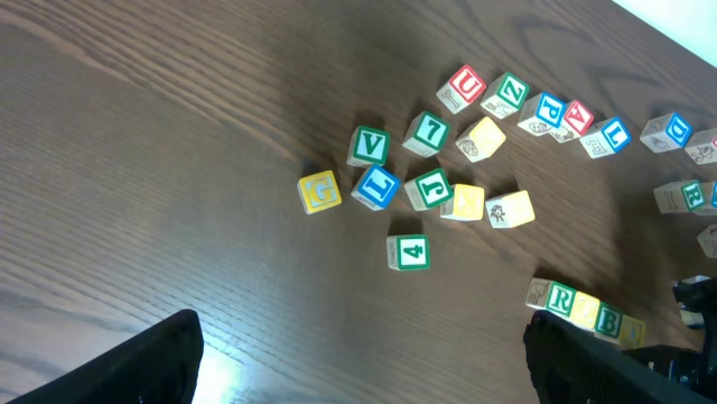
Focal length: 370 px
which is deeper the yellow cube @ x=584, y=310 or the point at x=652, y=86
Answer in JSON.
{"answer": "point at x=652, y=86"}
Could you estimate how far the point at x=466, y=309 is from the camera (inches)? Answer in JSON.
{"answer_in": 14.3}
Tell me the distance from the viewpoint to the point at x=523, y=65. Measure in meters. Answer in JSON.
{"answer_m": 0.404}
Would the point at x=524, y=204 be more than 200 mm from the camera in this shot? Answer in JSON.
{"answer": true}
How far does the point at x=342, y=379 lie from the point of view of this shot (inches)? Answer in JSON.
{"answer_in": 13.0}
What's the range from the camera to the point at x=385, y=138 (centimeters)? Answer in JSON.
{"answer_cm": 32.7}
